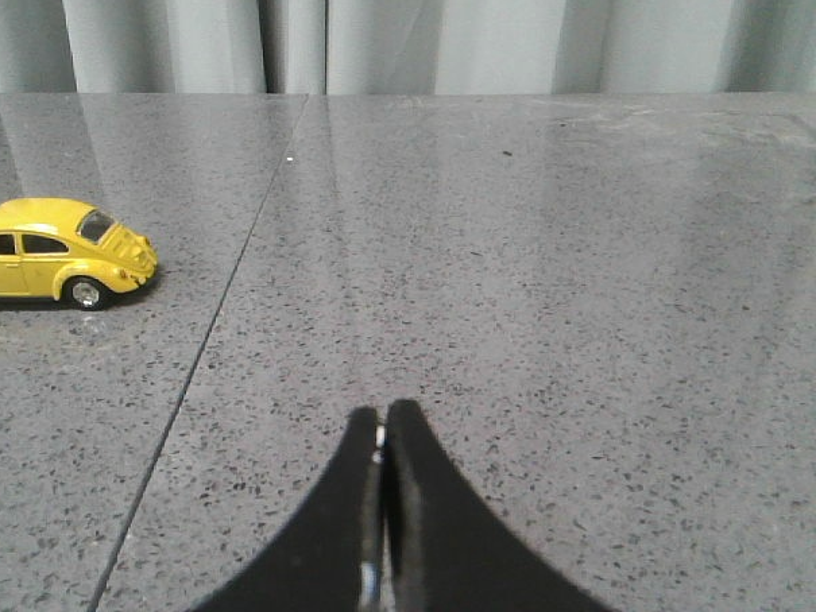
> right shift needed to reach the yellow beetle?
No.
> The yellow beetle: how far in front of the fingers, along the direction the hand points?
7.0in.
